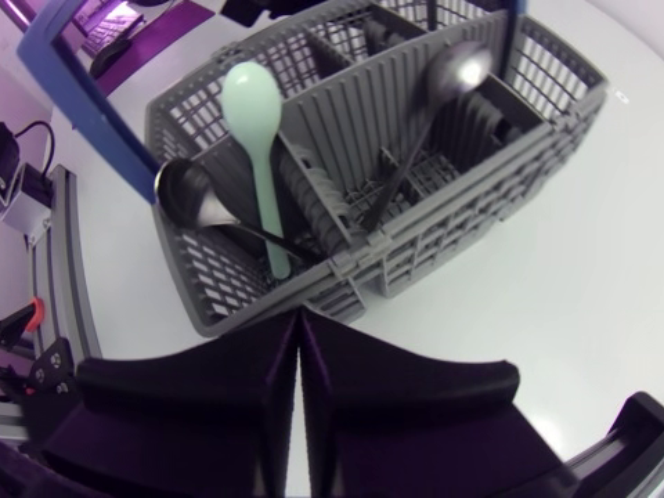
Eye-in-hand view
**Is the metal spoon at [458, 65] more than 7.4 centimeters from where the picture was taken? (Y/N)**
Y

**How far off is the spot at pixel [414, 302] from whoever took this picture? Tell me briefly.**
Approximately 20.0 centimeters.

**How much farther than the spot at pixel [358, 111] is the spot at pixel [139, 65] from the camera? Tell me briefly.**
Roughly 25.6 centimeters farther from the camera.

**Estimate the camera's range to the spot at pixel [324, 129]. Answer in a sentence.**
I'd say 16.8 centimeters.

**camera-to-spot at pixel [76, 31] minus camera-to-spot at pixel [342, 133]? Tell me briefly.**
By about 206.6 centimeters.

